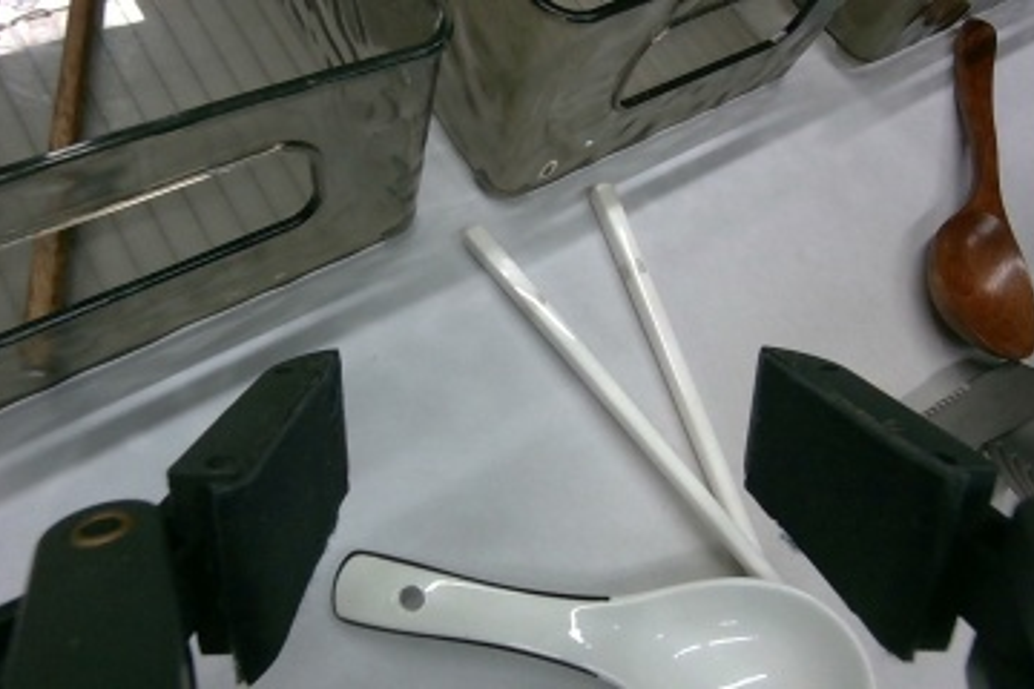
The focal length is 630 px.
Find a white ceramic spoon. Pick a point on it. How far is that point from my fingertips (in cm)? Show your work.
Where the fingertips would meet: pixel (552, 387), depth ≈ 11.4 cm
White ceramic spoon: pixel (722, 633), depth ≈ 16.1 cm
Forward = object depth - fingertip depth = 16.1 - 11.4 = 4.7 cm
Right of the fingertips ≈ 4.8 cm
Down from the fingertips ≈ 6.7 cm
Distance = √(forward² + right² + down²) = √(4.7² + 4.8² + 6.7²) = 9.5 cm
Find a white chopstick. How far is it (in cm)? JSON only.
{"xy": [492, 256], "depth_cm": 19.6}
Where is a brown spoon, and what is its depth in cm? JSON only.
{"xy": [980, 282], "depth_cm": 21.7}
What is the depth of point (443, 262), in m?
0.20
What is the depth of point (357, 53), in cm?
17.9
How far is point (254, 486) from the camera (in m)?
0.07
